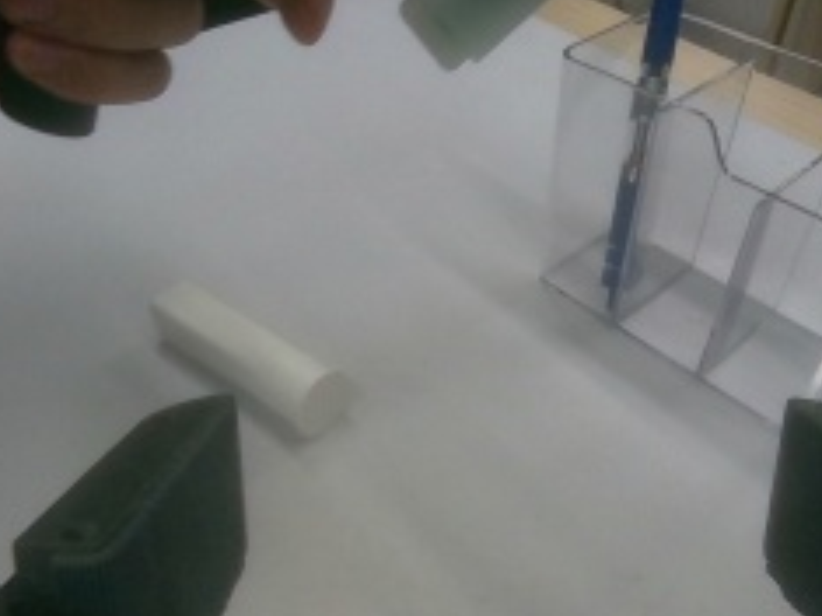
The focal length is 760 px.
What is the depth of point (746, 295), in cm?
25.7
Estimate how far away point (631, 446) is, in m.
0.274
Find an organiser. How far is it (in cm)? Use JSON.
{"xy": [809, 169], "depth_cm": 25.7}
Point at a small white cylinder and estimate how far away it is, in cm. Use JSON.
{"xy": [208, 330], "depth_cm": 28.7}
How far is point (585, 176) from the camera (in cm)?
28.3
